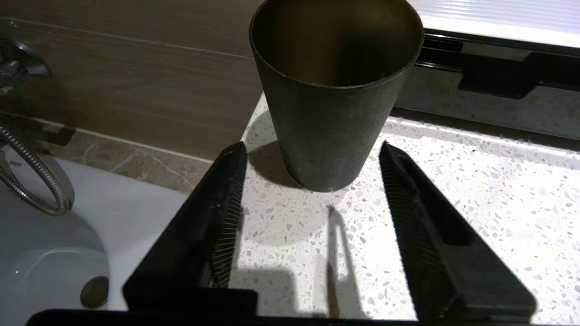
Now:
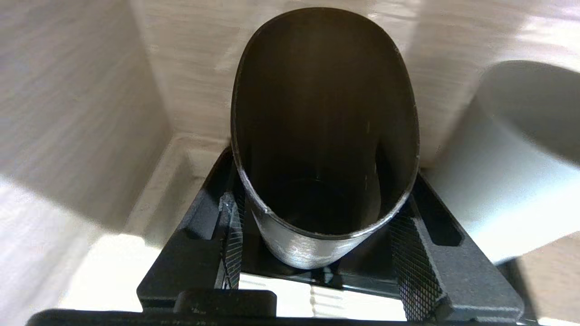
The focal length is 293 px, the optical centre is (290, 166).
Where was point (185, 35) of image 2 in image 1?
out of view
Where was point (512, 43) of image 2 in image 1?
out of view
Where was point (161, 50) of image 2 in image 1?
out of view
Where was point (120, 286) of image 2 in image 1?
out of view
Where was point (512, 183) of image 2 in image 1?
out of view
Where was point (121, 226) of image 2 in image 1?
out of view
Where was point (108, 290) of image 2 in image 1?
out of view
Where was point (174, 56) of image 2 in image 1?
out of view
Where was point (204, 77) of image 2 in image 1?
out of view
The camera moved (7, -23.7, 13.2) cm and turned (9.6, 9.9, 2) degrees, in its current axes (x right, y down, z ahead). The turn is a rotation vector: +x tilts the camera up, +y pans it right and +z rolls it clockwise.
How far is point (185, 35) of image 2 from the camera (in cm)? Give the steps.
Match in image 1: out of view, so can't triangulate
Depth ≈ 19.8 cm
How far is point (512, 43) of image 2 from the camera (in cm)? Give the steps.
Match in image 1: out of view, so can't triangulate
Depth ≈ 17.7 cm
